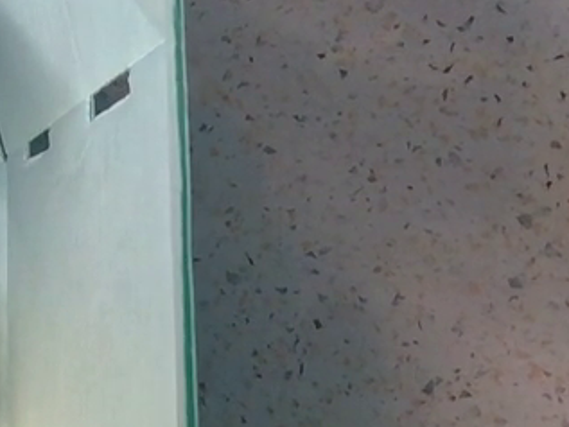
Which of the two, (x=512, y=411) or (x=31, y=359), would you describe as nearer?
(x=31, y=359)

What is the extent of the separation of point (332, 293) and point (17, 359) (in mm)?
90

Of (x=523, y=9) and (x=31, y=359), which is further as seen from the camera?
(x=523, y=9)

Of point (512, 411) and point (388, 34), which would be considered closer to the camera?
point (512, 411)

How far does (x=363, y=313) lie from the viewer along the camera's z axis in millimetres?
202

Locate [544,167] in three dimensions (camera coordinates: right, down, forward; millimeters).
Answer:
(71, -12, 207)

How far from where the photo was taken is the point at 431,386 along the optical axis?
0.20 m

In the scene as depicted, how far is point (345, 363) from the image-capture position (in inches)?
7.87

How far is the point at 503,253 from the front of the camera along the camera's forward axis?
0.666 feet

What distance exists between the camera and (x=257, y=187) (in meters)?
0.21

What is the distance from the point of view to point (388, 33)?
0.709ft

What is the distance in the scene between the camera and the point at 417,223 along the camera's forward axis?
0.21 meters

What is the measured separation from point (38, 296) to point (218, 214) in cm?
6.2

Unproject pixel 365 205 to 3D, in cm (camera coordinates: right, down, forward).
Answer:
(2.2, -0.2, 20.7)

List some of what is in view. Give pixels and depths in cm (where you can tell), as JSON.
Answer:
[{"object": "paper box", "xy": [76, 286]}, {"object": "tabletop", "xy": [415, 92], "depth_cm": 21.2}]

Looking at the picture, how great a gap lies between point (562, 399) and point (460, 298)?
37 mm

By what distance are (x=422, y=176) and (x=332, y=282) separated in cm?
3.9

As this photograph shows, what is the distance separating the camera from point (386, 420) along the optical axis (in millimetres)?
197
